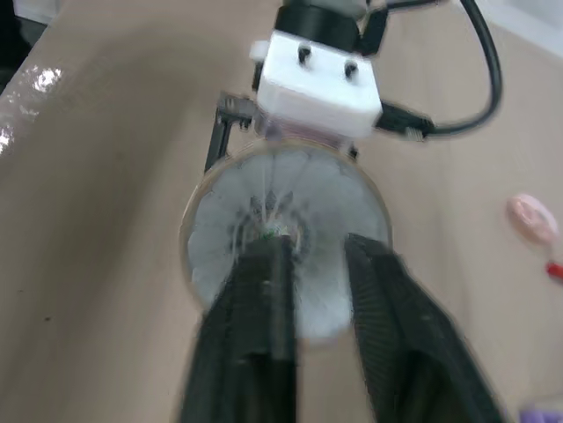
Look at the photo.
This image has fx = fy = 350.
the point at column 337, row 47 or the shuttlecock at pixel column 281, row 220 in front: the shuttlecock at pixel column 281, row 220
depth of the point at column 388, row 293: 6.7 centimetres
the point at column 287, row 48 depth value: 12.5 centimetres
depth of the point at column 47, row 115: 21.9 centimetres
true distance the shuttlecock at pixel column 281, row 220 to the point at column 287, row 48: 6.2 centimetres
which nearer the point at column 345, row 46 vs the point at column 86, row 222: the point at column 345, row 46
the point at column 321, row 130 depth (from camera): 12.4 centimetres
